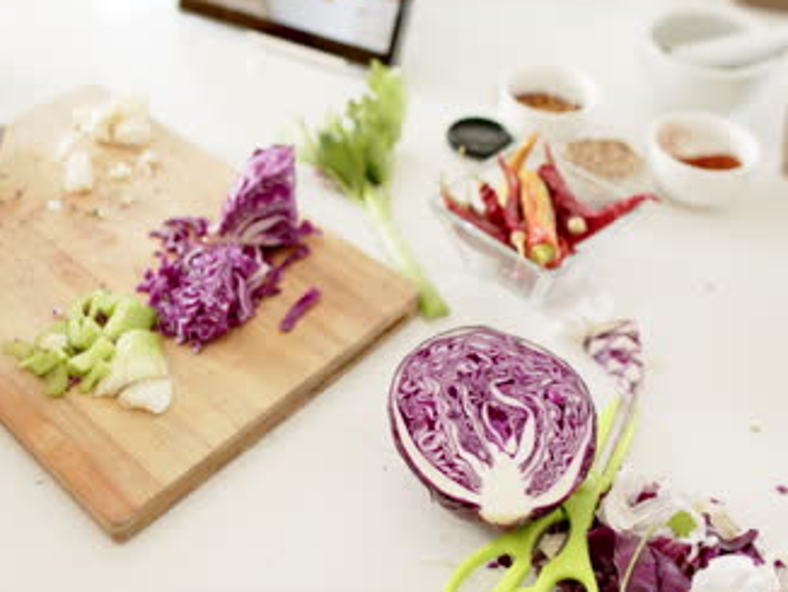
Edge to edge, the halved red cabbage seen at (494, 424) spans 12.9 cm.
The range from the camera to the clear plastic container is 112.7 cm.
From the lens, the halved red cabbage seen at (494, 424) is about 96.7 cm away.
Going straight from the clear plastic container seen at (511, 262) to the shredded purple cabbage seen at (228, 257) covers 23.4 cm.
